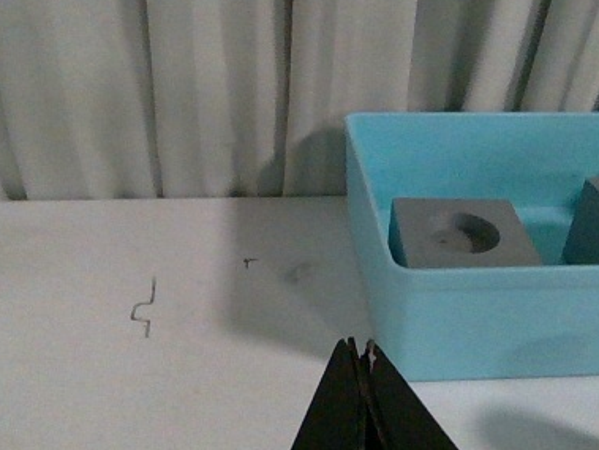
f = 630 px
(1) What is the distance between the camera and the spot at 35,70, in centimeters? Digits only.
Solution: 53
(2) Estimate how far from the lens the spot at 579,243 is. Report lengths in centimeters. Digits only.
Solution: 53
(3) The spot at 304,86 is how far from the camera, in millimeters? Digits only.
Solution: 559
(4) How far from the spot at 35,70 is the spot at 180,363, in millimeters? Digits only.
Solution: 285
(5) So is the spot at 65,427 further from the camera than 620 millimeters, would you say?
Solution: Nope.
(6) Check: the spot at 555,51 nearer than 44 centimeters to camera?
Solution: Nope.
